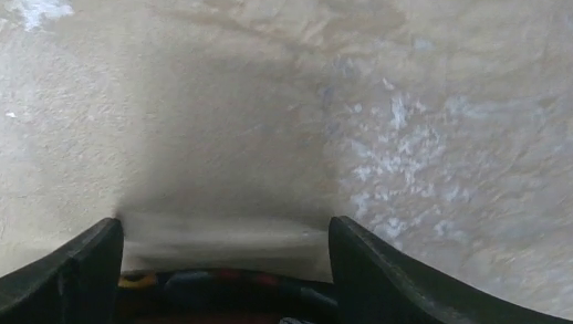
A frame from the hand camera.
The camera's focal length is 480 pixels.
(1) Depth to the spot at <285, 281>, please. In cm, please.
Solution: 16.3 centimeters
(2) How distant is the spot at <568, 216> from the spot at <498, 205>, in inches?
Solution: 1.0 inches
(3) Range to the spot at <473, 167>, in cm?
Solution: 15.2 centimeters
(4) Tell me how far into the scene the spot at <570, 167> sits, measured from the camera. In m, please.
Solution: 0.156 meters
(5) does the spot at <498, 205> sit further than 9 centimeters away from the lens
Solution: yes
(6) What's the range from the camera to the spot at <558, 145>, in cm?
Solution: 15.2 centimeters
